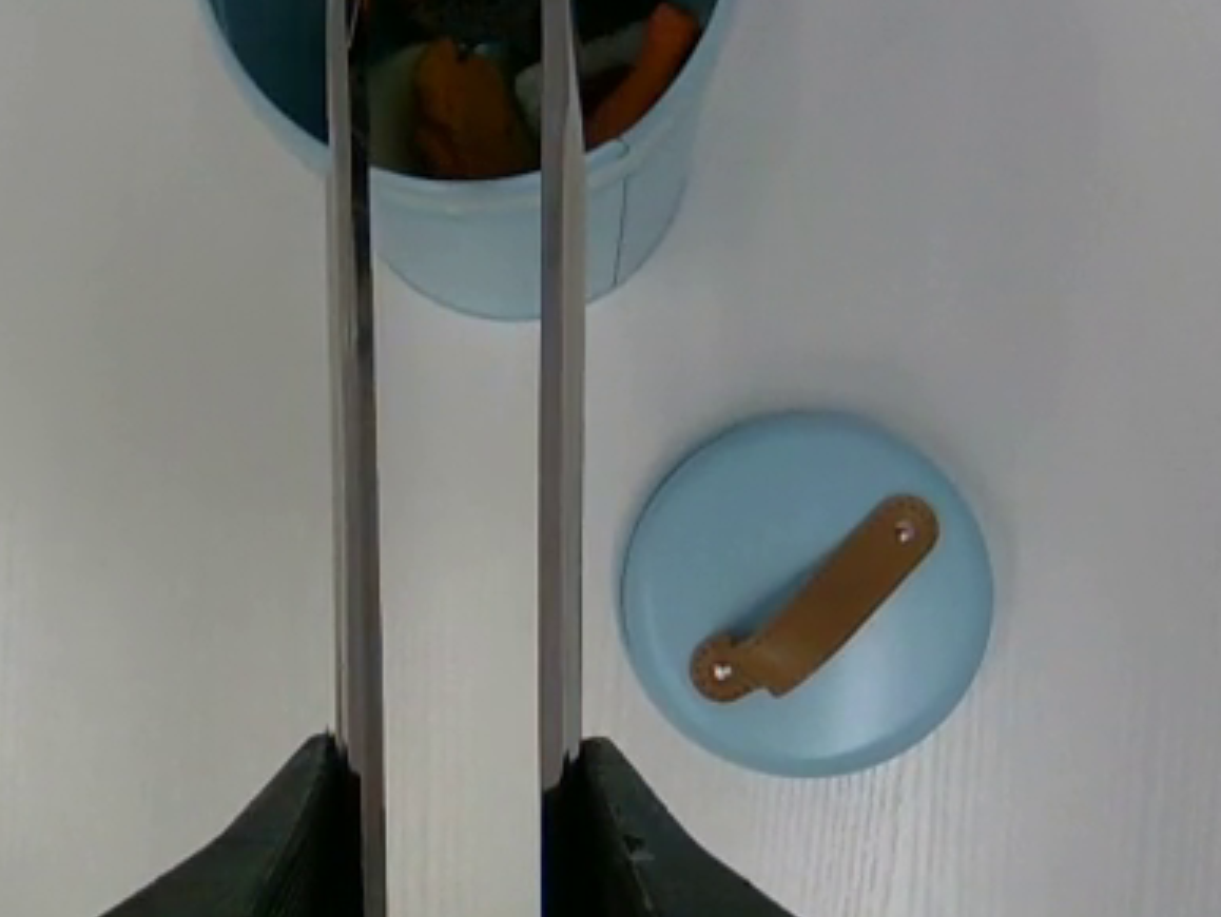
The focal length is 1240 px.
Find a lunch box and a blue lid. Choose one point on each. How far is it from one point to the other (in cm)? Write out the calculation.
Lunch box: pixel (460, 241), depth ≈ 27.0 cm
Blue lid: pixel (811, 592), depth ≈ 34.9 cm
Offset across the image ≈ 12.4 cm
Depth offset = 34.9 − 27.0 = 7.9 cm
Distance = √(offset across the image² + depth offset²) = √(12.4² + 7.9²) = 14.7 cm
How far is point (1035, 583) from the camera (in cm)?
37.4
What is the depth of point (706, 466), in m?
0.363
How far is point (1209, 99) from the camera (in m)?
0.361
